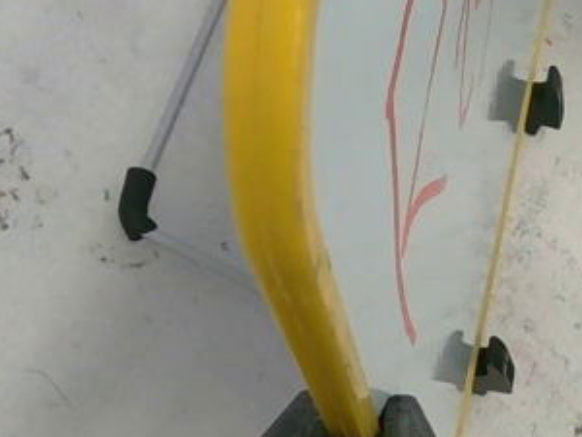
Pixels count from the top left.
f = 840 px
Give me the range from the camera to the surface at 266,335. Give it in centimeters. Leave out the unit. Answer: 32.2
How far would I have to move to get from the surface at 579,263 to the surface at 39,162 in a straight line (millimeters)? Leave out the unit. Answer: 252
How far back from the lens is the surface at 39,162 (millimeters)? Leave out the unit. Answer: 308
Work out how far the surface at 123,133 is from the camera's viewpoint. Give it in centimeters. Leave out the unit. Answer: 32.5
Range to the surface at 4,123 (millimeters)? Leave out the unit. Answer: 308
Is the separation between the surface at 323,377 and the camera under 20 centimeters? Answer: Yes.
